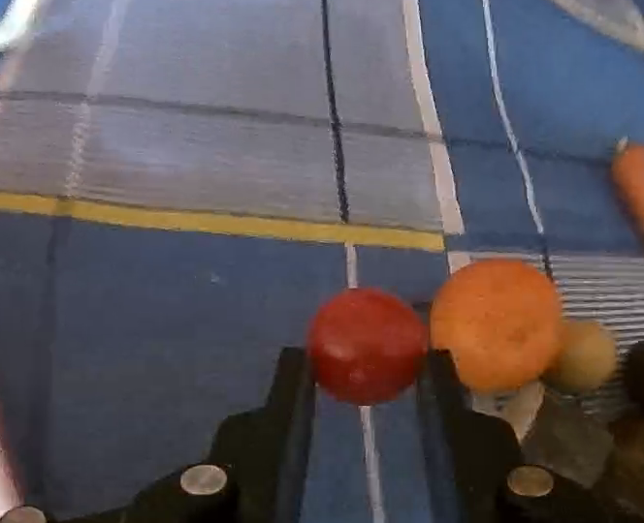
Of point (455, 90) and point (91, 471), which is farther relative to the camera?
point (455, 90)

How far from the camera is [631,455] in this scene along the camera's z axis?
0.163m

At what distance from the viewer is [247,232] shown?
0.195 meters

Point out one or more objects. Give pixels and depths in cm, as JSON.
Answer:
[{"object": "small red fruit", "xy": [367, 345], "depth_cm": 12.4}, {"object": "blue checked cloth", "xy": [191, 309], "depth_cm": 17.8}, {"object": "carrot", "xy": [643, 198], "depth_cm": 23.2}, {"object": "orange", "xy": [496, 320], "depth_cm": 16.4}]

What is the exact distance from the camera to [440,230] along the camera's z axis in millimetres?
214

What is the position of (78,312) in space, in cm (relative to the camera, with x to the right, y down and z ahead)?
(-7.3, 1.6, 16.8)

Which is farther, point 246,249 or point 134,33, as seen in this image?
point 134,33

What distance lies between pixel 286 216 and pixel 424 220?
5.1 cm

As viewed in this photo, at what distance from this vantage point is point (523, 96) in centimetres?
25.5

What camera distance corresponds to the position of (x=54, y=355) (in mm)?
160

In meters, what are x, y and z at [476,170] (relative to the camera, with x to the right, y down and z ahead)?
(0.062, -0.036, 0.231)

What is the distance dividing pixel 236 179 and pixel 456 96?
0.354 feet

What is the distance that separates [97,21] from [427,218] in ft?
0.519

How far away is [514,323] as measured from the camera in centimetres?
16.3

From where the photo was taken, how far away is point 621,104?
0.255 metres

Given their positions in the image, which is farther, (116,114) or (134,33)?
(134,33)

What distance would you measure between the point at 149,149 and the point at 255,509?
15.4cm

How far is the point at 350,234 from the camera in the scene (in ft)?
0.669
